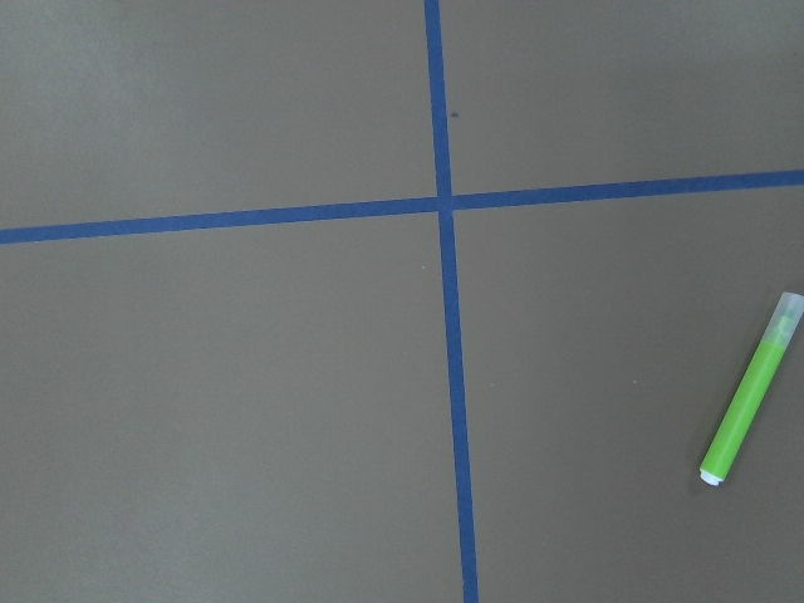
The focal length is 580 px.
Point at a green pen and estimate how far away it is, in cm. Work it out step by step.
Location: (750, 407)
Opposite edges: (707, 482), (798, 294)
Apparent size = sqrt((798 - 707)^2 + (482 - 294)^2) = 209 px
Physical size ≈ 13.7 cm
Depth = focal length * physical size / apparent size = 580 * 13.7 / 209 = 38.0 cm
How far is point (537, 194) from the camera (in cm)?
39.7
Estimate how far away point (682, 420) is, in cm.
39.6
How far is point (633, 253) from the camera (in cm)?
39.5
